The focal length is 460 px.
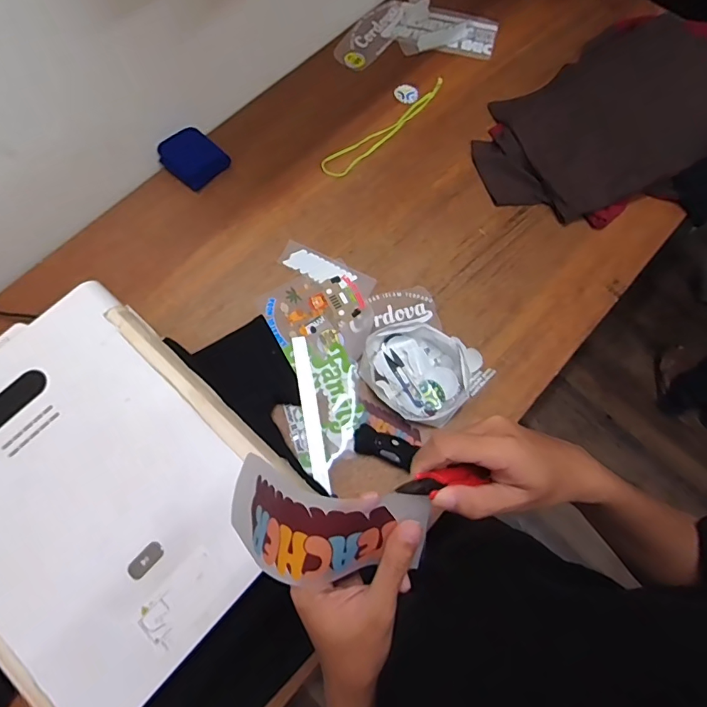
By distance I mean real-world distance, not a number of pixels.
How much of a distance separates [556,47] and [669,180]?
414 millimetres

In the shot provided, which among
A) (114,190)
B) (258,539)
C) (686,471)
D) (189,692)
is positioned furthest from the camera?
(686,471)

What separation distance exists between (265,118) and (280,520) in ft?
3.227

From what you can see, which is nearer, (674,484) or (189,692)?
(189,692)

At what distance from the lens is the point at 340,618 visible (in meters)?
0.295

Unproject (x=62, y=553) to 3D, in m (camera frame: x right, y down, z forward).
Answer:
(-0.372, 0.255, 0.584)

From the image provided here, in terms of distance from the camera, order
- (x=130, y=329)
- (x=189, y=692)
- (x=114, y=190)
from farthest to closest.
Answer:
(x=114, y=190)
(x=189, y=692)
(x=130, y=329)

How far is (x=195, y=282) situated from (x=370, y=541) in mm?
741

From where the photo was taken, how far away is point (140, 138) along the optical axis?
0.938 meters

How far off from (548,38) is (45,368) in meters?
1.259

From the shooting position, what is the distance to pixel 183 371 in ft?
2.237

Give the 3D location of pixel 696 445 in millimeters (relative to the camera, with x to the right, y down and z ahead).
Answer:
(1224, 328, 1629)

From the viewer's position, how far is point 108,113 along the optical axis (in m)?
0.881

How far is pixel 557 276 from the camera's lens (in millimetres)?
939

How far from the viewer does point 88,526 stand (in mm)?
597

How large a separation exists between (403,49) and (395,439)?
3.134ft

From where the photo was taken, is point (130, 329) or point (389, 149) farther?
point (389, 149)

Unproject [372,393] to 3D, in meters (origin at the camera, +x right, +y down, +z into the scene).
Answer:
(0.035, 0.074, 0.838)

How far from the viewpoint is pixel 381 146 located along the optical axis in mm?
1006

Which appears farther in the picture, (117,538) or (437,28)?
(437,28)

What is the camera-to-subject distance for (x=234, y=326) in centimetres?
88.4

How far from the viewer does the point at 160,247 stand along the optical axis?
0.941m

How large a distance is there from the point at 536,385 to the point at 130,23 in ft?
3.248
